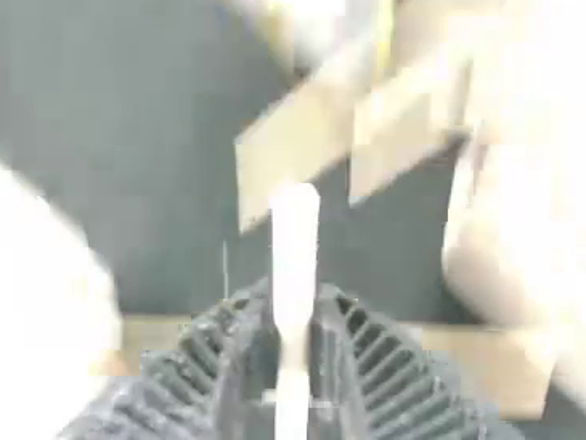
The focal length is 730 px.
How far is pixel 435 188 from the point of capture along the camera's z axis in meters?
0.297

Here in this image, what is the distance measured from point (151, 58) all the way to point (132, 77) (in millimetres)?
12

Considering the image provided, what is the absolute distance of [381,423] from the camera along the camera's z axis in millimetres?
101

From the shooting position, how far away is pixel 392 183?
0.298 meters

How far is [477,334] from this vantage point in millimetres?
285

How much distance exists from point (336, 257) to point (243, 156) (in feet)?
0.191

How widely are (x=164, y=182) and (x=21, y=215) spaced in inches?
2.33

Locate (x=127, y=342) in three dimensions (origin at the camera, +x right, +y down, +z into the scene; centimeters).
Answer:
(-6.5, 4.8, 29.2)

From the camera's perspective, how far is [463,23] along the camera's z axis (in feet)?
1.025

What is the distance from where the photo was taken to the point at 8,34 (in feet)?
1.063

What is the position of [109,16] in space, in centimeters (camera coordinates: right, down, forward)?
(-7.9, -8.8, 32.1)

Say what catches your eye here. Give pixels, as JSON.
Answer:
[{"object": "held chopstick", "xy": [294, 232]}]

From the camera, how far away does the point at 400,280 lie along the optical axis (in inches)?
11.41

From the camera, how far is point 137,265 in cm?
29.6
